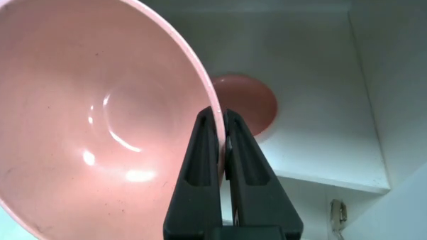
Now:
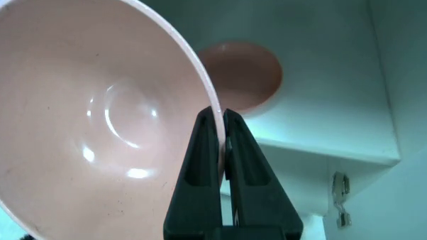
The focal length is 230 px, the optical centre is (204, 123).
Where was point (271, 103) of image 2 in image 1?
[268, 132]
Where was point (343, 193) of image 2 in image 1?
[341, 220]
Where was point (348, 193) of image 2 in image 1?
[346, 221]
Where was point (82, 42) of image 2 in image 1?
[107, 85]
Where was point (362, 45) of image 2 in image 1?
[351, 80]
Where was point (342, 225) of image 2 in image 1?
out of view
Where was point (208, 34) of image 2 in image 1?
[210, 67]
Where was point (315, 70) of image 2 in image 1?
[309, 102]
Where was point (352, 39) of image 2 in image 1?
[343, 74]
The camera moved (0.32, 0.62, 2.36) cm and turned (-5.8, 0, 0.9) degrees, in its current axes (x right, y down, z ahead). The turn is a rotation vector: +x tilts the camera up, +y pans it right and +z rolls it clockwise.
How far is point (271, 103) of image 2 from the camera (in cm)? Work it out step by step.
Match in image 1: (268, 132)
Lens distortion: small
Without the rotation = (268, 132) rotated by (5.8, 0, -0.9) degrees = (268, 108)
Shift in y = 108 - 103 = 5 px, too small to triangulate
Depth by eye ~ 33.7 cm
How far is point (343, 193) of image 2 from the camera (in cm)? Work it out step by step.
Match in image 1: (341, 220)
Lens distortion: small
Without the rotation = (341, 220) rotated by (5.8, 0, -0.9) degrees = (337, 192)
Shift in x = 337 - 343 = -6 px, too small to triangulate
Depth by eye ~ 40.7 cm
